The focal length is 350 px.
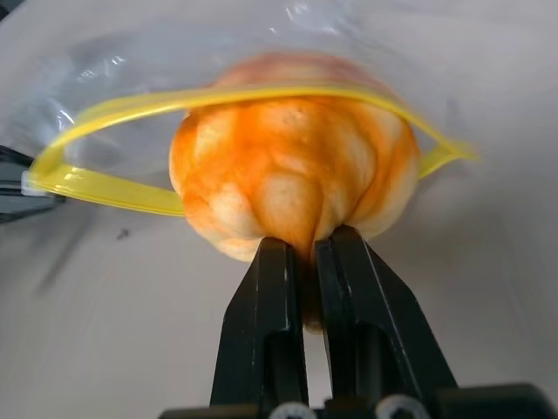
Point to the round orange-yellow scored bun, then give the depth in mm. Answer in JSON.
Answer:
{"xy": [293, 178], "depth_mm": 77}

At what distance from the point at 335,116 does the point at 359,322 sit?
0.048m

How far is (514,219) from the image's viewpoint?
0.387ft

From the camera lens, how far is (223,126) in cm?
8.9

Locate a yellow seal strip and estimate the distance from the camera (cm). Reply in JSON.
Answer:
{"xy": [261, 92], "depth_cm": 8.4}

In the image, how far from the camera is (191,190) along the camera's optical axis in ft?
0.302

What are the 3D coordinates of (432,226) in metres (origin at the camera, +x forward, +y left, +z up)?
(0.123, -0.057, -0.006)

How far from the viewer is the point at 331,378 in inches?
2.60

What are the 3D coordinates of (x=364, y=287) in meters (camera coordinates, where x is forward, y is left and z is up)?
(0.065, -0.017, -0.015)

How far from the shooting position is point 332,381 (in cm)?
6.6

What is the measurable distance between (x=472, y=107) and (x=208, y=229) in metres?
0.126

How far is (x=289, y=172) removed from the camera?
7.7 centimetres

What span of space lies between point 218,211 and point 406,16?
0.573ft

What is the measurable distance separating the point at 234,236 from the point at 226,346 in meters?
0.033

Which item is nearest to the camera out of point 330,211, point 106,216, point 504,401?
point 504,401

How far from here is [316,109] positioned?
8.2cm

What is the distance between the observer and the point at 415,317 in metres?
0.062

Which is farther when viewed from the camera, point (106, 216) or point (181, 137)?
point (106, 216)

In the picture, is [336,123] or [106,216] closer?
[336,123]
